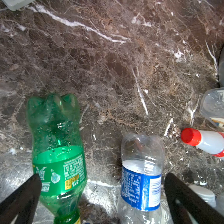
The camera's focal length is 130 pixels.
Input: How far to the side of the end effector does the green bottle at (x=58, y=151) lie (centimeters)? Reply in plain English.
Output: 4.5 cm to the left, roughly.
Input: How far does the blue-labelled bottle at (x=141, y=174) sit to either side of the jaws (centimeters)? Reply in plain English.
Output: It's 5.4 cm to the right.
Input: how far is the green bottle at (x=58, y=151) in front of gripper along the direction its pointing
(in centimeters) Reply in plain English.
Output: The green bottle at (x=58, y=151): 4.0 cm.
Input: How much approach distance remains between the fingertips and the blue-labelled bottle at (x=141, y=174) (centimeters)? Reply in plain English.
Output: The blue-labelled bottle at (x=141, y=174): 5.0 cm.
